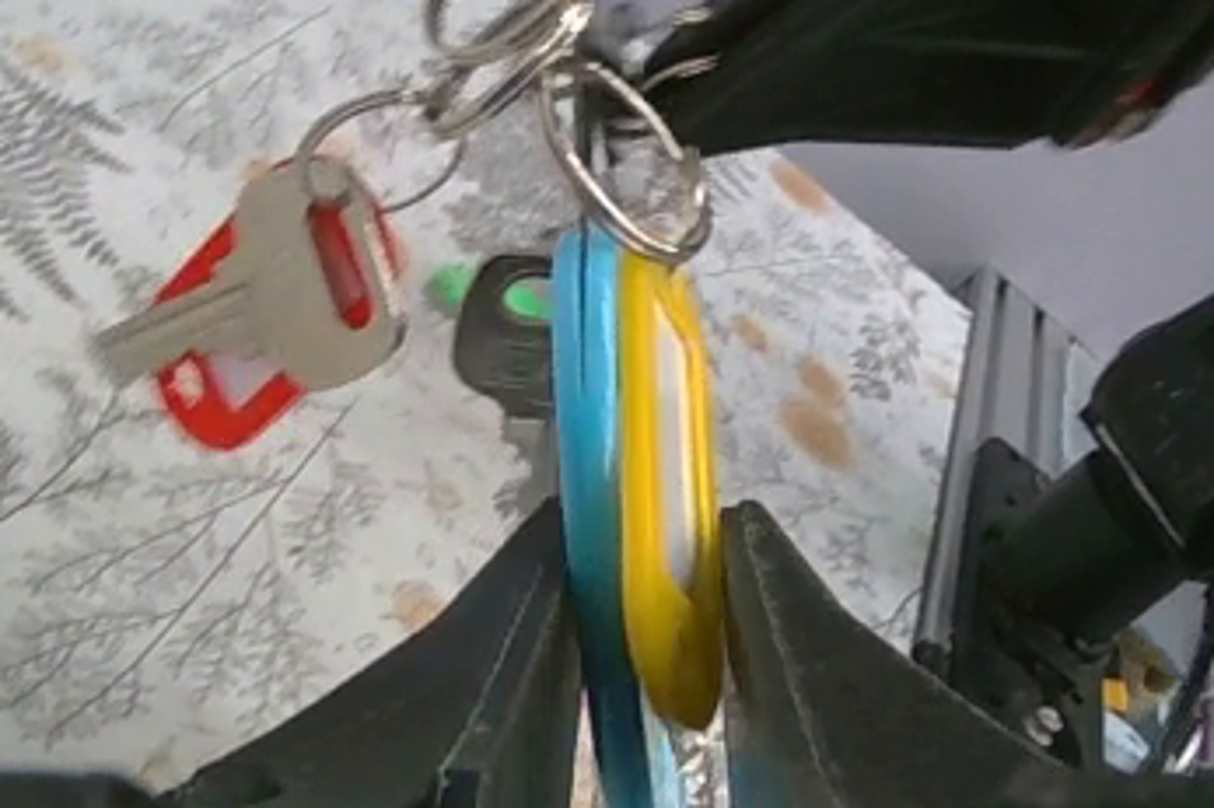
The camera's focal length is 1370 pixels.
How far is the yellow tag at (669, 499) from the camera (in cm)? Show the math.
True size ≈ 4.1 cm
Edge pixels: (659, 265), (679, 723)
Size in pixels = √((679 − 659)² + (723 − 265)²) = 458 px
Depth = focal length × true size ÷ size in pixels = 1370 × 4.1 ÷ 458 = 12.3 cm
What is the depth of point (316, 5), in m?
0.561
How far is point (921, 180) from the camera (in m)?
0.822
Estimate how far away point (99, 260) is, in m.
0.382
